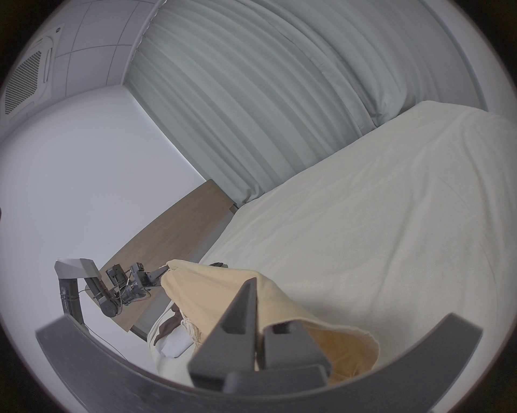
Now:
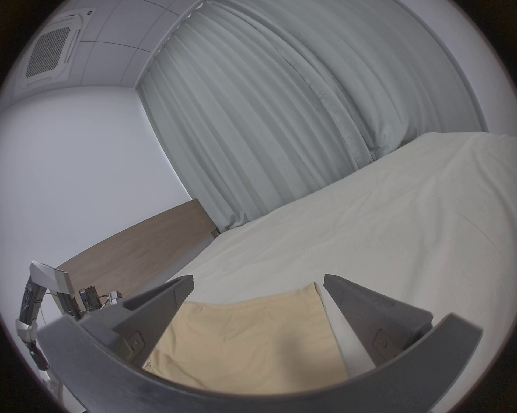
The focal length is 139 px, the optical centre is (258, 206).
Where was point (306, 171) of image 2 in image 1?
[314, 140]
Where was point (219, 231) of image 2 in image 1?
[237, 206]
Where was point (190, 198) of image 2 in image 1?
[204, 179]
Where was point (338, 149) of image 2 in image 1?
[342, 117]
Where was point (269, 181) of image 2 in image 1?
[280, 153]
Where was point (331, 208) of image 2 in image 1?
[342, 174]
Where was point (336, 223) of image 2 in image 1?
[349, 186]
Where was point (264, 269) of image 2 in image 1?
[297, 227]
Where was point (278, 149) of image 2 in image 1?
[285, 122]
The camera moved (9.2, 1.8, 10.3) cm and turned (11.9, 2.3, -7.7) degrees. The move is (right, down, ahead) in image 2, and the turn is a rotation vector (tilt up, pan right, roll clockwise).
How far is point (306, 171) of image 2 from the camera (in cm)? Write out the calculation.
Same point in image 1: (314, 140)
Lens distortion: too large to triangulate
Depth by eye ≈ 95.1 cm
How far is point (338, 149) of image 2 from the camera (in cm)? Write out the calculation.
Same point in image 1: (342, 117)
Lens distortion: too large to triangulate
Depth by eye ≈ 83.1 cm
